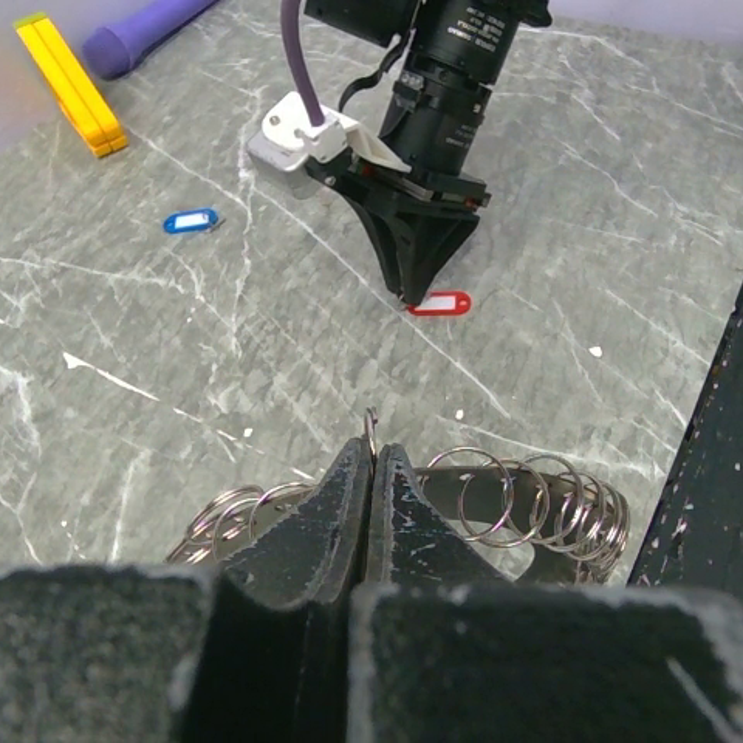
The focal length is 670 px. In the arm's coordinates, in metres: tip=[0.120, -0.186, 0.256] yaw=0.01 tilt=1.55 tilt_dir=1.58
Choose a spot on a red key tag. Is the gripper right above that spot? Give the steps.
Red key tag: pixel (448, 302)
Spot straight below the gripper: (436, 701)
Gap right in the picture ≈ 0.013 m
Gap up in the picture ≈ 0.273 m
Picture right, in the arm's axes = (cos(yaw), sin(yaw)) = (cos(0.01), sin(0.01)) = (1.000, 0.010)
Picture up, in the arm's axes = (-sin(yaw), cos(yaw)) = (-0.010, 1.000)
Move = gap right × picture right + gap up × picture up = 0.013 × (1.000, 0.010) + 0.273 × (-0.010, 1.000) = (0.010, 0.273) m
New position = tip + move = (0.120, -0.186) + (0.010, 0.273) = (0.130, 0.087) m
Length of the move = √(0.010² + 0.273²) = 0.273 m
Lined up (within 0.02 m)? 0.273 ≥ 0.02, so no
